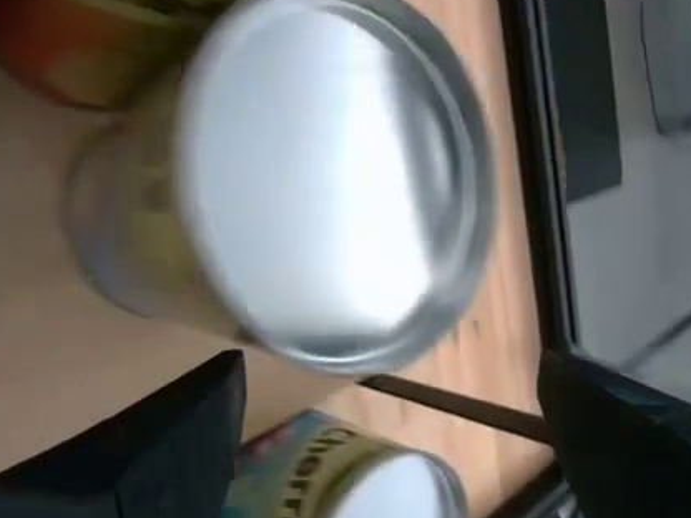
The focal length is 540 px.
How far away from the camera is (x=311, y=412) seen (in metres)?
0.202

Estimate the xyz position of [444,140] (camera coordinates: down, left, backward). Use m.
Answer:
(-0.025, -0.021, -0.113)

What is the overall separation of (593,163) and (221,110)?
2.227 meters

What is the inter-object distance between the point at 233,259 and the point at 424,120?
2.01 inches

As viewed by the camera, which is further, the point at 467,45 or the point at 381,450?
the point at 467,45

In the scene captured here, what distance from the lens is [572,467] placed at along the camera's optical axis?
3.65 inches

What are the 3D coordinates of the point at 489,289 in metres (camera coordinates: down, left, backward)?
(0.020, -0.092, -0.344)

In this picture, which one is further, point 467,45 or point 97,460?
point 467,45

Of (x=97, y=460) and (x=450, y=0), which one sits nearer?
(x=97, y=460)

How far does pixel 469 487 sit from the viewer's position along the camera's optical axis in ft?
1.091

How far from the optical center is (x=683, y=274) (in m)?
2.600

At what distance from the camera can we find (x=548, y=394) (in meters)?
0.102

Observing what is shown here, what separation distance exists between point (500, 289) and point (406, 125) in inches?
10.40

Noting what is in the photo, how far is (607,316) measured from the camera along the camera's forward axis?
2.184 m

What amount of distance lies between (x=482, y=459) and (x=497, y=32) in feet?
0.903

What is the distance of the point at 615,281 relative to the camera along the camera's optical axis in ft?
7.252

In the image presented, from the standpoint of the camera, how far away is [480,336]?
1.115 feet

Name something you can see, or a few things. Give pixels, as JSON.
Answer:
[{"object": "shelf", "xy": [445, 337]}]
